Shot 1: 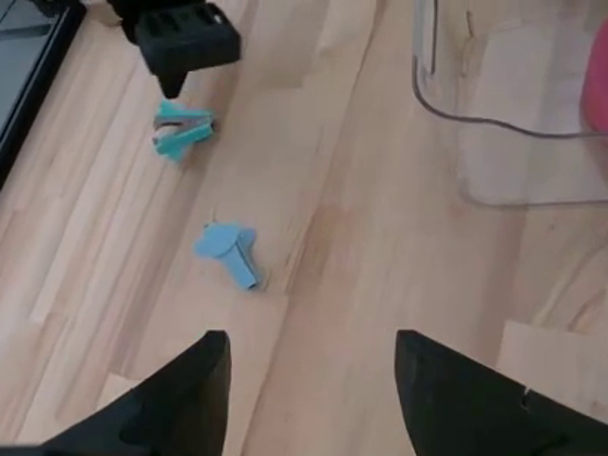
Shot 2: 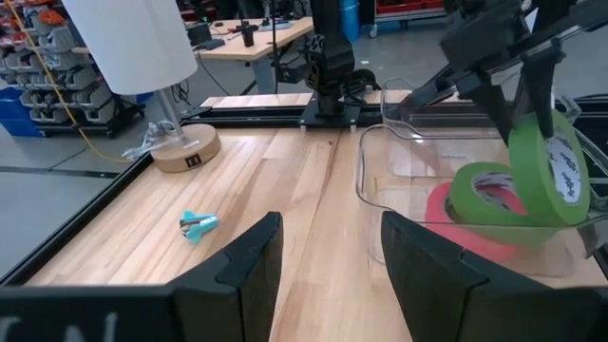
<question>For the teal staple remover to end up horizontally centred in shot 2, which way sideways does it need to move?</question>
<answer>Right</answer>
